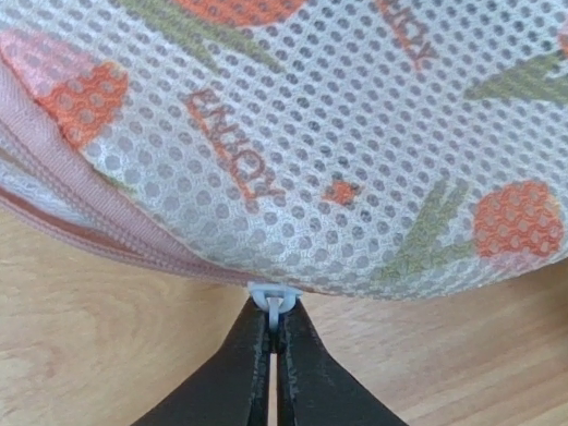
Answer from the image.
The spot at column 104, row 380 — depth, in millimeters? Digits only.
175
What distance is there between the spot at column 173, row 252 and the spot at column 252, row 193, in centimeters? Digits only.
1.6
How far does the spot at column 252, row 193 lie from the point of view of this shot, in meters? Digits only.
0.111
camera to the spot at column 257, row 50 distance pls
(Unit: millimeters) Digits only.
114
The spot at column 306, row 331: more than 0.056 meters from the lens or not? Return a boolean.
True
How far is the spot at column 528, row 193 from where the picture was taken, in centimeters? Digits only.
12.7
